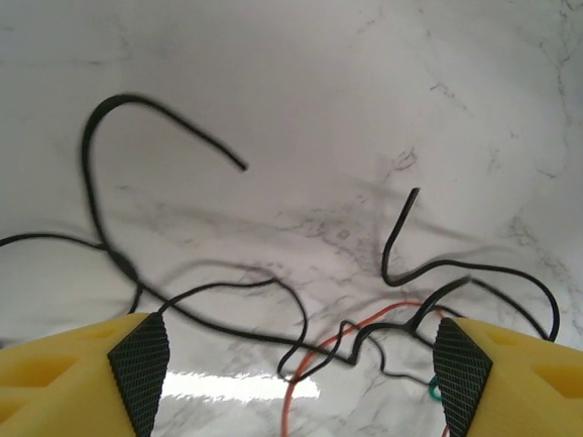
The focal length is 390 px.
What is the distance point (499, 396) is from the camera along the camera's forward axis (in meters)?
0.07

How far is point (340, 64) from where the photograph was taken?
0.15 metres

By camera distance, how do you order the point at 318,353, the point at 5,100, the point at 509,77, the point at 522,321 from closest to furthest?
1. the point at 5,100
2. the point at 318,353
3. the point at 509,77
4. the point at 522,321

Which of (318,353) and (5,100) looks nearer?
(5,100)

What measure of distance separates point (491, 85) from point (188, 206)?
15.8cm

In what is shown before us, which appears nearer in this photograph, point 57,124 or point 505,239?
point 57,124

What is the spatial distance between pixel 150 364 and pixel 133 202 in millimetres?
58

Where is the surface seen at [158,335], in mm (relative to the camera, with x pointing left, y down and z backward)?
(31, 27, -91)

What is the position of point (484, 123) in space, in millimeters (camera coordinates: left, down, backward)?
(-95, -47, -191)

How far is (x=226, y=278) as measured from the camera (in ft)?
0.47

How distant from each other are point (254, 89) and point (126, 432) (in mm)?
109

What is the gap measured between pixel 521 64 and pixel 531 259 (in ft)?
0.35

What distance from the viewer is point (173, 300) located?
0.14 m

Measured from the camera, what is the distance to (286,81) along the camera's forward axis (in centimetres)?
14.4

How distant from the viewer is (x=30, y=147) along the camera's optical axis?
113mm

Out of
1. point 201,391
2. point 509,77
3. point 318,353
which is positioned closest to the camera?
point 201,391

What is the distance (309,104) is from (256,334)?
90 millimetres

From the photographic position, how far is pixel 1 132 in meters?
0.11

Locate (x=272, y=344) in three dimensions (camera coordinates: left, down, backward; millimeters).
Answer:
(7, 49, -155)

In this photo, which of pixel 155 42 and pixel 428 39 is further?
pixel 428 39

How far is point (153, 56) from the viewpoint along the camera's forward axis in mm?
124

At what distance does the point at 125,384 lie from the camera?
7.6 centimetres

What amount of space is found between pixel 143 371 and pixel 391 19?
15.6cm
